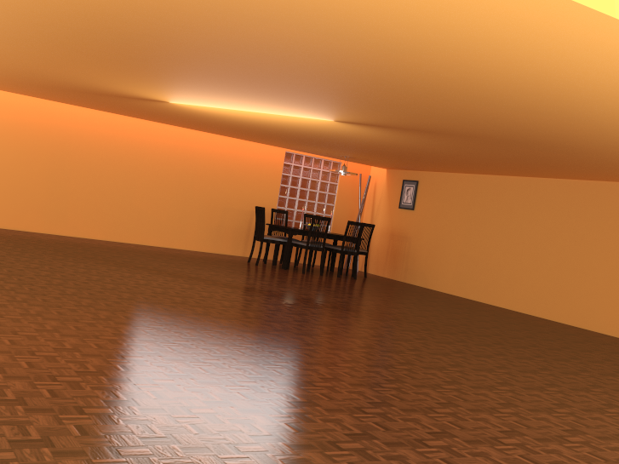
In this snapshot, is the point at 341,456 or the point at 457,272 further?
the point at 457,272

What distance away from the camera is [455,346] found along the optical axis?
18.9 feet

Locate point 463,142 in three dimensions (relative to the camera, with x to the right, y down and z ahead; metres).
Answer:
(1.46, -0.85, 7.20)

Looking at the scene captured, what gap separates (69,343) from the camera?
3.75 metres

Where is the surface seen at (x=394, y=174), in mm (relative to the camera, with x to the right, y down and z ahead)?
(1357, -927, 12084)

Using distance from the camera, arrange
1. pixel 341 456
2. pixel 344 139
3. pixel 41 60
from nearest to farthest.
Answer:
1. pixel 341 456
2. pixel 41 60
3. pixel 344 139

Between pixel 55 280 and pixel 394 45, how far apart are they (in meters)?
3.44

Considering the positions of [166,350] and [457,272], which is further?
[457,272]

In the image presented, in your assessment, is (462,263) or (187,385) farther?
(462,263)

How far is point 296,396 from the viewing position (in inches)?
136

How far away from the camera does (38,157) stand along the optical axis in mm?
9797

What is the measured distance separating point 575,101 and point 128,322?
2.96 m

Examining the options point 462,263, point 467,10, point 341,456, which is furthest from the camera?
point 462,263

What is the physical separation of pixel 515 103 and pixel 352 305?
10.4 feet

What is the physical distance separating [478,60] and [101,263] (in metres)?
4.88

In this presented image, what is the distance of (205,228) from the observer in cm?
1117

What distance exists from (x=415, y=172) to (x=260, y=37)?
7892 mm

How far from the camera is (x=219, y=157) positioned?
11.2m

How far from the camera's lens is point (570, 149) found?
6529mm

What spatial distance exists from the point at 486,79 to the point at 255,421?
2344 mm

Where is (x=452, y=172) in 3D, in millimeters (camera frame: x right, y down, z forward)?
(2049, -857, 10878)

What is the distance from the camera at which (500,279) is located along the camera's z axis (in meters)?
9.96

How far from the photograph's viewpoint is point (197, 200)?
11.0 meters
